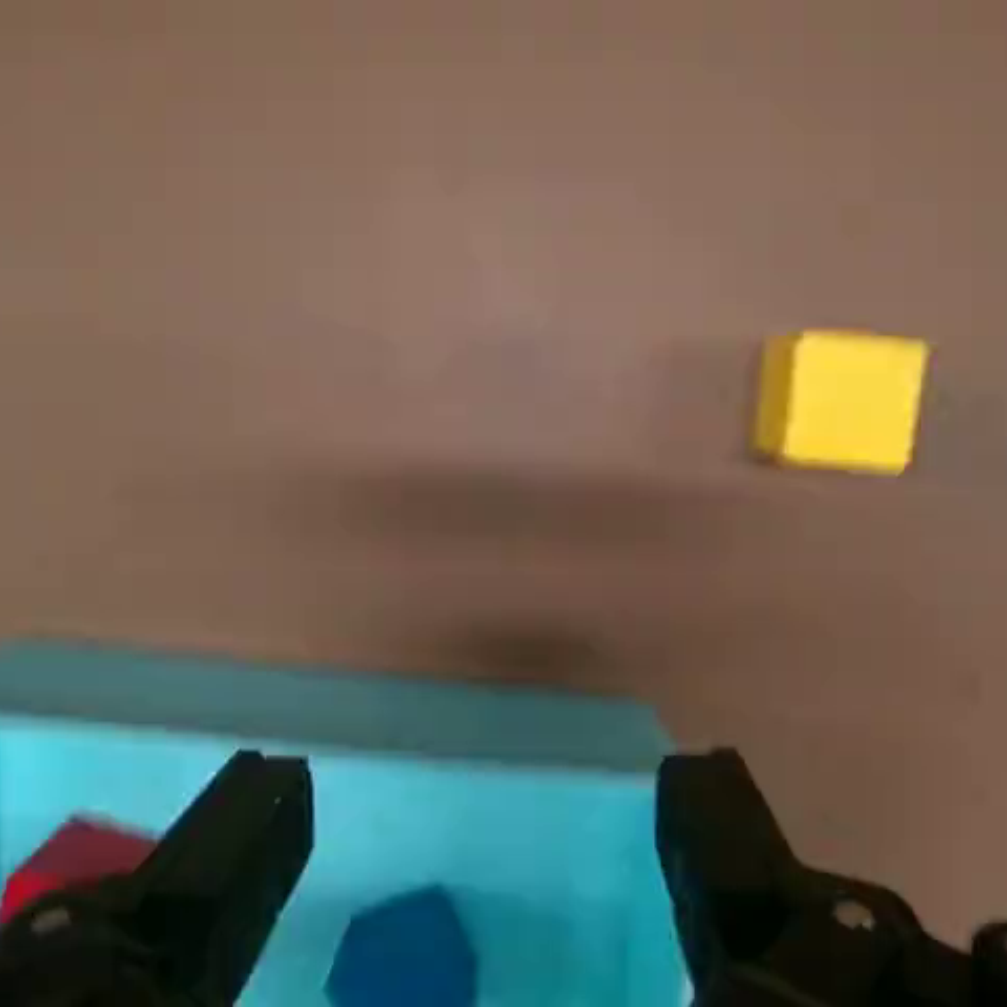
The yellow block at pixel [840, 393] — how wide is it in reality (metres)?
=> 0.062
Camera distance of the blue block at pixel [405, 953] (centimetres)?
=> 34.2
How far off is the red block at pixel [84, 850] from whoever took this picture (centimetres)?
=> 34.5
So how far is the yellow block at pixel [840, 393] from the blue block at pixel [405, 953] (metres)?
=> 0.291
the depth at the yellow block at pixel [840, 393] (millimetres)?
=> 308
